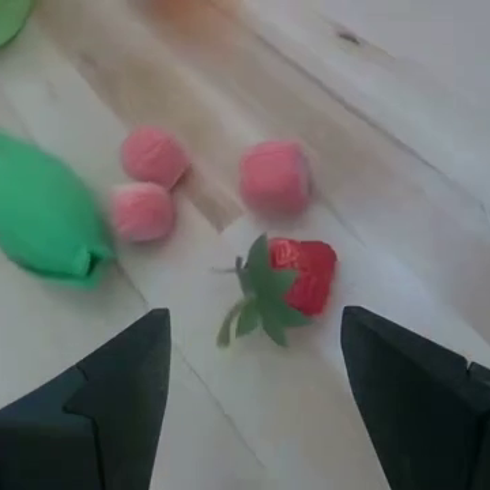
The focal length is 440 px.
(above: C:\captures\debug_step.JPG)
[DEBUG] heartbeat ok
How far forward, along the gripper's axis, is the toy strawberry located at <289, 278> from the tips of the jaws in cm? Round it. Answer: Looks like 4 cm.
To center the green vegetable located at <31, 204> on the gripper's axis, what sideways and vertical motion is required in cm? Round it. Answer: Move 9 cm to the left and 1 cm up.
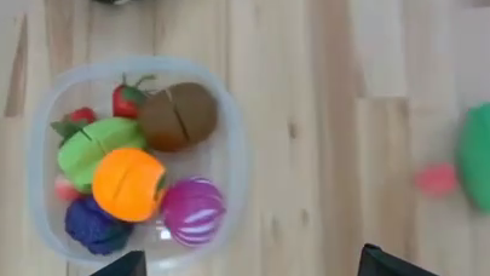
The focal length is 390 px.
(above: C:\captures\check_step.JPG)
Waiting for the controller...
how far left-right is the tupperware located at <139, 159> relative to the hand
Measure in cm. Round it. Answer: For the tupperware located at <139, 159>: 6 cm to the left.
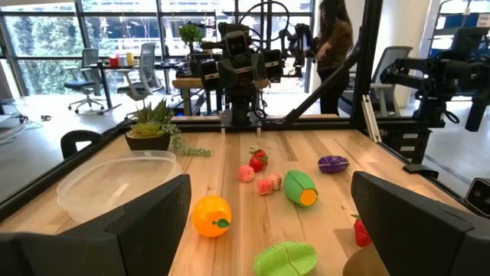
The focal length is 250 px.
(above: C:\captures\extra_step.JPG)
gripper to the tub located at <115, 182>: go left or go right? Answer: I'd say left.
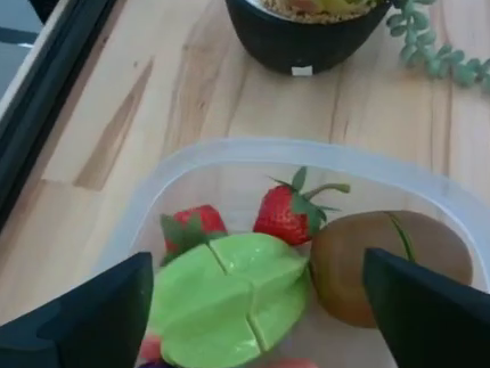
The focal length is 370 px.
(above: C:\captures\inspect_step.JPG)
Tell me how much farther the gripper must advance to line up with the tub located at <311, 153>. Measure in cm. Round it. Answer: Still 8 cm.
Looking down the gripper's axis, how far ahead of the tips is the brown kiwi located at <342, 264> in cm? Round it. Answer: Close to 4 cm.
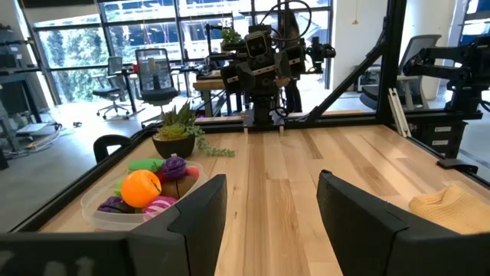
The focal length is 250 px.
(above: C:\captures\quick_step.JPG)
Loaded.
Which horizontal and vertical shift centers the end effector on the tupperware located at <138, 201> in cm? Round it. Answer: 16 cm to the left and 14 cm down should do it.
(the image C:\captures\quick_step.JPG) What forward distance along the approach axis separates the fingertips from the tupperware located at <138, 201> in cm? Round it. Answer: 19 cm.
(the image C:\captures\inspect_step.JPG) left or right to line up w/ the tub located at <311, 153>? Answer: It's right for the tub located at <311, 153>.
